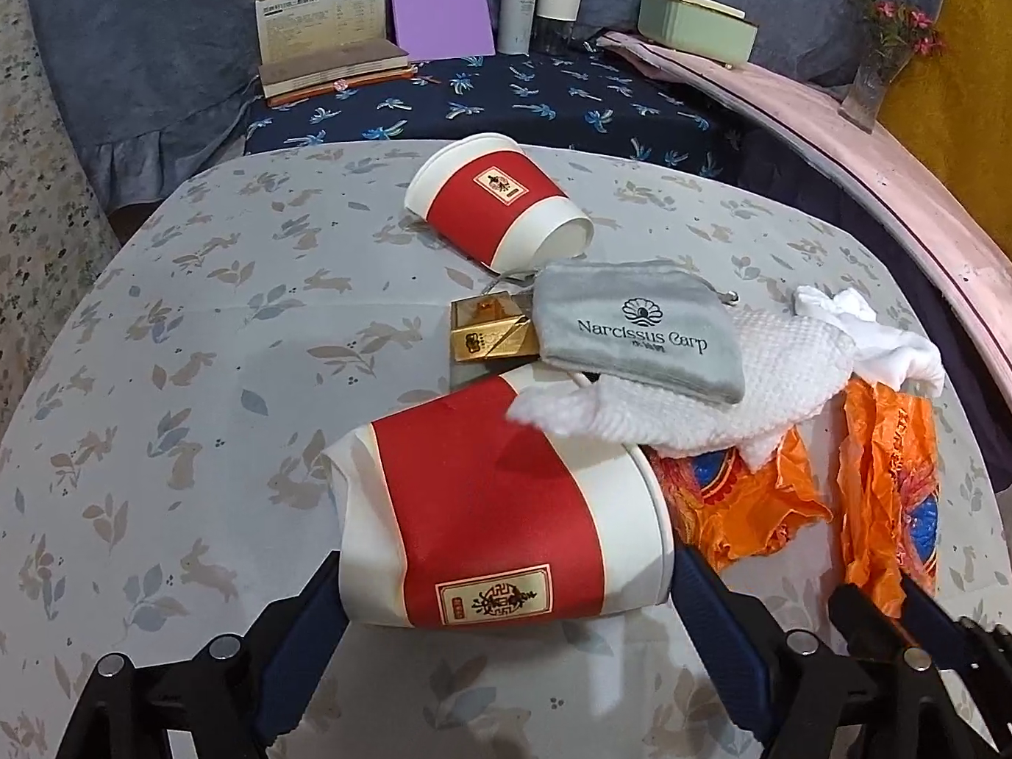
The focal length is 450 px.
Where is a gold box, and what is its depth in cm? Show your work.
Location: (490, 326)
Opposite edges: (452, 330), (531, 322)
Apparent size = √((531 - 452)² + (330 - 322)²) = 79 px
Real size ≈ 2.7 cm
Distance = focal length · real size / apparent size = 450 · 2.7 / 79 = 15.4 cm
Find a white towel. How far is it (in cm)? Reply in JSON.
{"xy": [890, 355], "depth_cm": 17.1}
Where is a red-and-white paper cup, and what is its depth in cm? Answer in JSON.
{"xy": [481, 193], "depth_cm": 20.6}
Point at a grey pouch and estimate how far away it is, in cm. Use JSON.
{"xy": [649, 326], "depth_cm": 14.9}
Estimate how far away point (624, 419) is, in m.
0.128
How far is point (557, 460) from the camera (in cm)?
12.0
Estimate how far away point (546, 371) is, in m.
0.142
